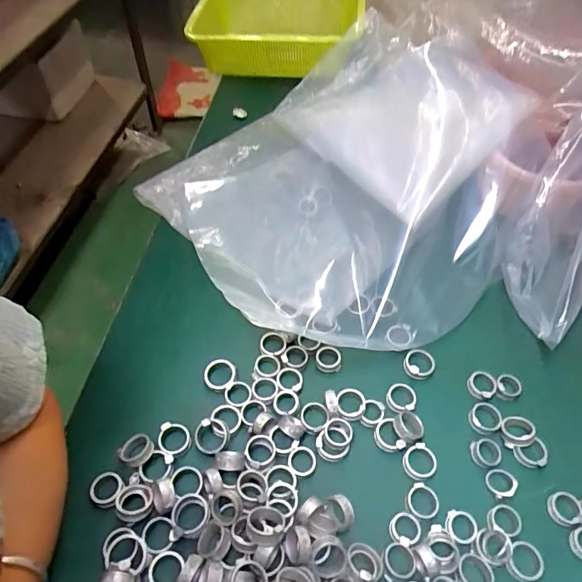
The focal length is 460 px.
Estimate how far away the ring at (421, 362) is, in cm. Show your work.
Endpoints: (402, 364), (435, 364)
Actual span ≈ 3.1 cm
Span in pixels = 435 - 402 = 33 px
Distance from the camera = focal length * actual span / span in pixels = 460 * 3.1 / 33 = 43.2 cm
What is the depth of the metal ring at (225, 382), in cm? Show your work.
Endpoints: (219, 358), (219, 391)
Actual span ≈ 3.0 cm
Span in pixels = 391 - 358 = 33 px
Distance from the camera = focal length * actual span / span in pixels = 460 * 3.0 / 33 = 41.8 cm
